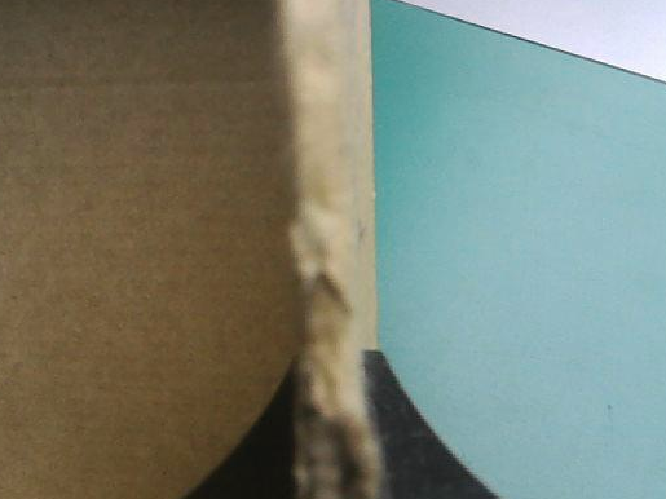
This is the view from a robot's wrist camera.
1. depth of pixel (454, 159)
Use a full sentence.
The estimated depth of pixel (454, 159) from the camera is 16.1 inches.
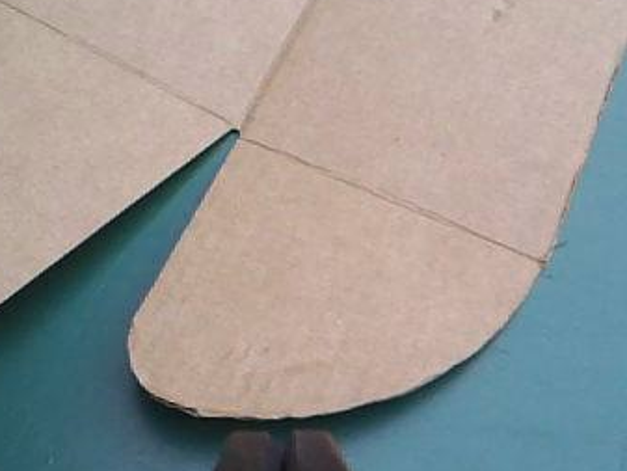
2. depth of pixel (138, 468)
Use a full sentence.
The estimated depth of pixel (138, 468) from the camera is 8.7 inches.
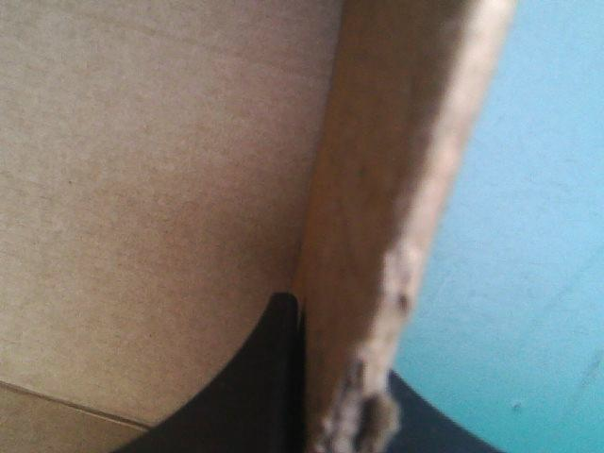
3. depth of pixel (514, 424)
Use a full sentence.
The estimated depth of pixel (514, 424) from the camera is 8.0 inches.
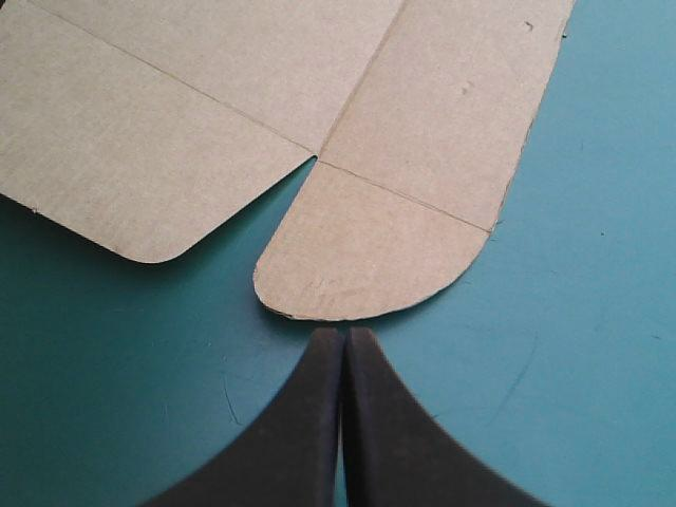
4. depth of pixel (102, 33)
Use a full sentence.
The estimated depth of pixel (102, 33) from the camera is 11.4 inches.
